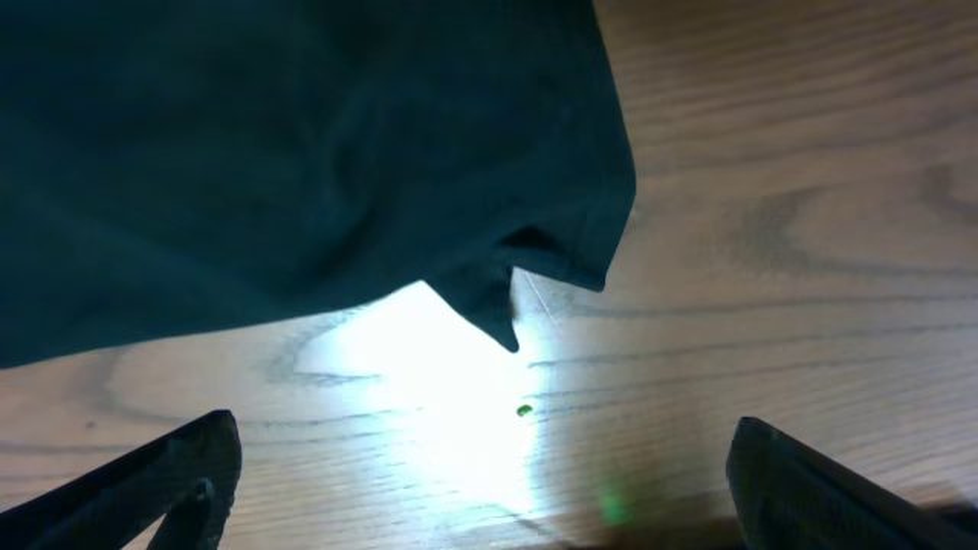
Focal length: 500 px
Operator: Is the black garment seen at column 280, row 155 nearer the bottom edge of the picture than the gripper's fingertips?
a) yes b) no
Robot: b
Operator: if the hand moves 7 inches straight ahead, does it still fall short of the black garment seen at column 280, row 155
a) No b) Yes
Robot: a
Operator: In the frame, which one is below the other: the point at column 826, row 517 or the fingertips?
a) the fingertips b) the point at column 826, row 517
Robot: b
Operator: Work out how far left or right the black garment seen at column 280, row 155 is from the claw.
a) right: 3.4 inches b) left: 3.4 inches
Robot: b
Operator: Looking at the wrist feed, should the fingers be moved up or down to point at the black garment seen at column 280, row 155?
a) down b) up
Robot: b
